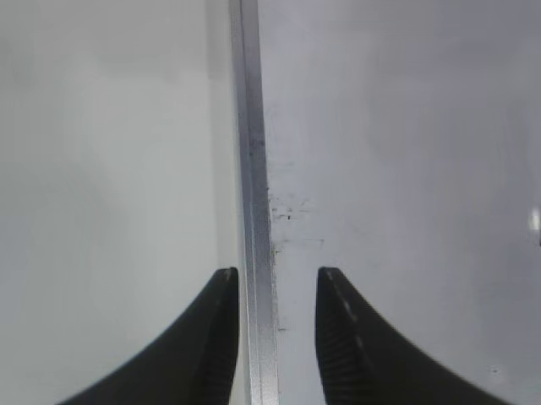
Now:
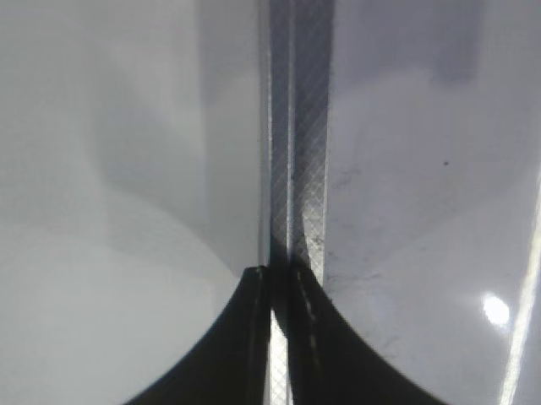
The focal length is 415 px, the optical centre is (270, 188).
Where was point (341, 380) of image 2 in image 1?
on the gripper
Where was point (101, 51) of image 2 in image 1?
[175, 75]
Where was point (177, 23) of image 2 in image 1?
[202, 66]
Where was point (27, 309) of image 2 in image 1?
[133, 179]
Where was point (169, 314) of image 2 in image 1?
[194, 185]
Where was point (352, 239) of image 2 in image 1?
[273, 147]
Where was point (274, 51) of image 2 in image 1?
[237, 73]
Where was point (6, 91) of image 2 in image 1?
[140, 88]
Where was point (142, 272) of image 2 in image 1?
[183, 164]
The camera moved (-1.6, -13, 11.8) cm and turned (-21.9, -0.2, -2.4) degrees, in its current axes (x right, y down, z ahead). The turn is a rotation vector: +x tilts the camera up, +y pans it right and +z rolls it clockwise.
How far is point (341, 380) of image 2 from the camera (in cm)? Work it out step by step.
Match in image 1: it moves with the camera, so can't triangulate
Depth ≈ 6.7 cm
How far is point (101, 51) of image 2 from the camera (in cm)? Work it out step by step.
Match in image 1: (175, 75)
Lens distortion: small
With the camera's turn undone = (175, 75) rotated by (21.9, 0.2, 2.4) degrees = (166, -131)
Shift in y = -131 − 51 = -182 px
Pixels from centre = -131 − 188 = -319 px
Depth = (focal length × move down − pixels from centre × move ahead) ÷ shift = (415 × (-13) − (-319) × 11.8) ÷ (-182) = (-5395 − (-3764.2)) ÷ (-182) = -1630.8 ÷ (-182) = 9.0 cm
